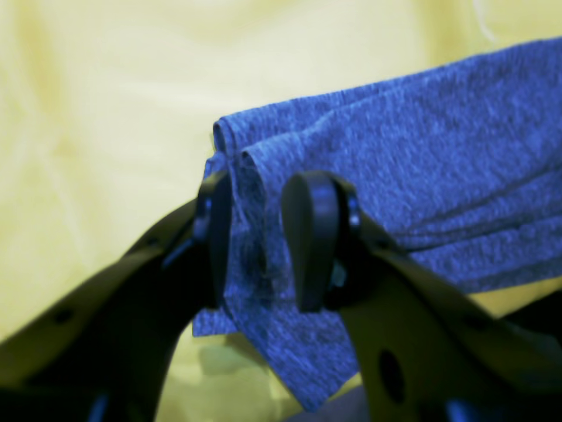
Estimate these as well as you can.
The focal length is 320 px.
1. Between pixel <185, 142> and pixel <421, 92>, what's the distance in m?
0.148 metres
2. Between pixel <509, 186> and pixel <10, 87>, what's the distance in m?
0.294 metres
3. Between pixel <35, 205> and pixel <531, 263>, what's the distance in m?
0.301 metres
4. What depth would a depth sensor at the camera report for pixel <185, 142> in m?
0.181 metres
